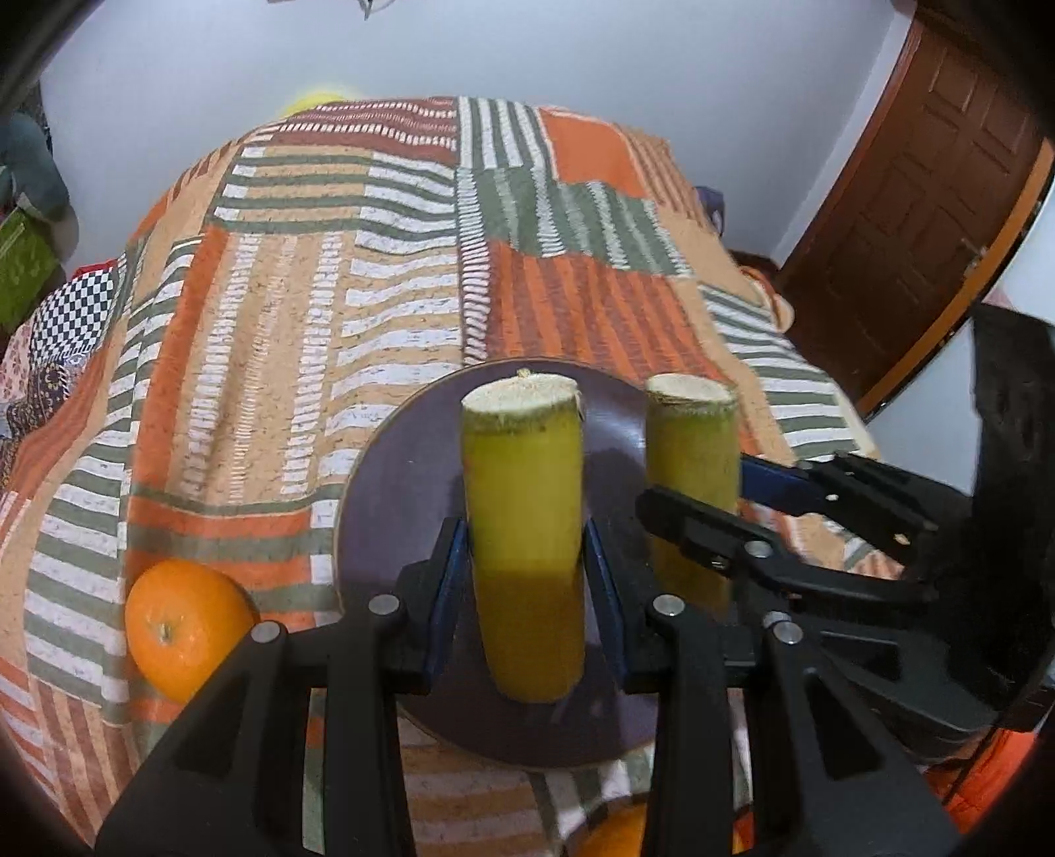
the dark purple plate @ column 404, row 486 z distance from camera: 7 inches
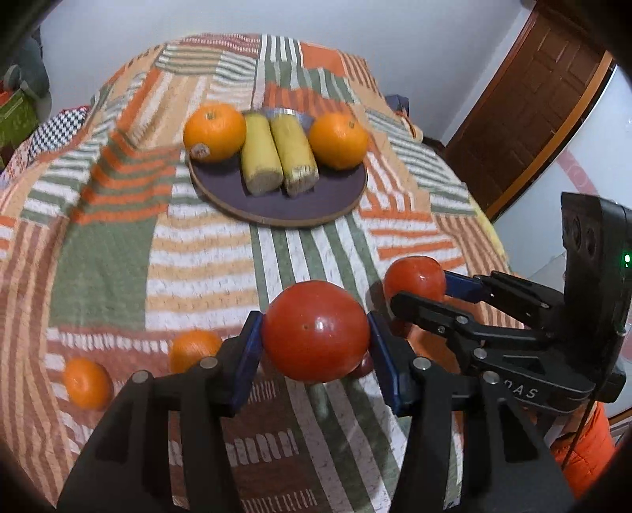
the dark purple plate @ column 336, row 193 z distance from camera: 10 inches
